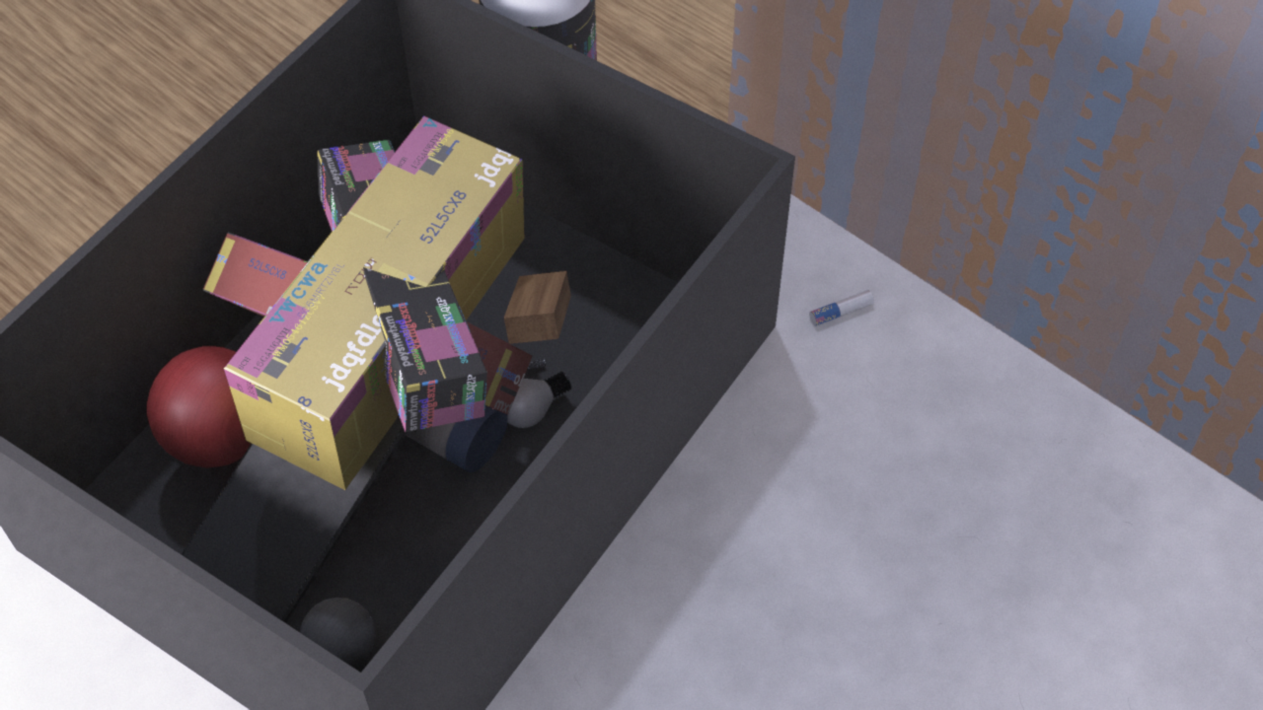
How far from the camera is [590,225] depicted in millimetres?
1142

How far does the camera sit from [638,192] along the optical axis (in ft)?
3.544

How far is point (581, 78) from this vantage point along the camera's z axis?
102.7 cm

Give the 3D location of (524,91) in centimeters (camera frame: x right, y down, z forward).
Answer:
(-6.9, -17.0, 107.3)

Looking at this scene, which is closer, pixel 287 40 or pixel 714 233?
pixel 714 233

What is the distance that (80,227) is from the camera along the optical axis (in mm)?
2213

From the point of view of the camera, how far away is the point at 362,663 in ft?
3.188

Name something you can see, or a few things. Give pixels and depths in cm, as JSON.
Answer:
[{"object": "block", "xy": [538, 308], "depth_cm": 97.3}, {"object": "bulb", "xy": [536, 399], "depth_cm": 104.4}]

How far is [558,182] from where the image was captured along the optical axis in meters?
1.127

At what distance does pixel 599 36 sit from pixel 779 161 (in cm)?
148.9

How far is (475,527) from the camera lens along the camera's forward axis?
3.356 feet

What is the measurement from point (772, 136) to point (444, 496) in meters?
0.679

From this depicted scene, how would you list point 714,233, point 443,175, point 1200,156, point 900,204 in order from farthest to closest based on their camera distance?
point 900,204
point 1200,156
point 714,233
point 443,175

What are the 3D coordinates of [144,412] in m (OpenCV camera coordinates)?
(-0.308, 0.036, 1.056)

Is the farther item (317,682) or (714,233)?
(714,233)

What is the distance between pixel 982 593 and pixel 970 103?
1.682 feet

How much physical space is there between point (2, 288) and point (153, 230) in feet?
4.250

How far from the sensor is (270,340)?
2.954ft
